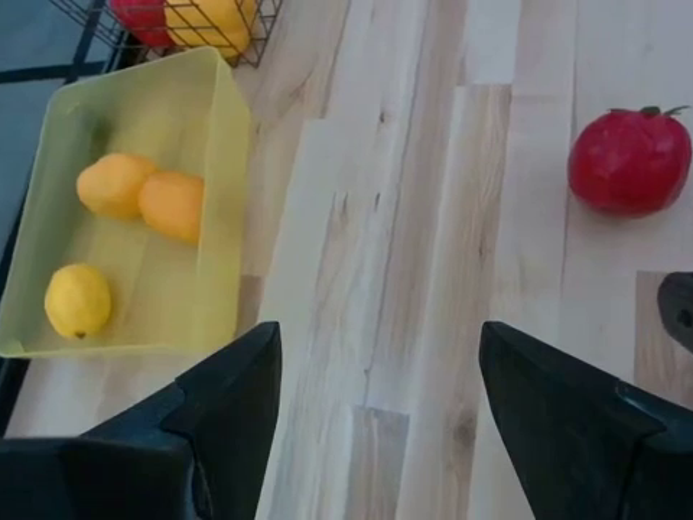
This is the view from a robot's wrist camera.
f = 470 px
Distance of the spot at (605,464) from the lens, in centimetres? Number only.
6.4

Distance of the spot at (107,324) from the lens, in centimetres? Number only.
41.4

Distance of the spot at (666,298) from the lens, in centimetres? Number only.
16.1

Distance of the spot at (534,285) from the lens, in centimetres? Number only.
31.8

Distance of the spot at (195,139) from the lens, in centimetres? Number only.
45.5

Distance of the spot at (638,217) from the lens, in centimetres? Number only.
29.1

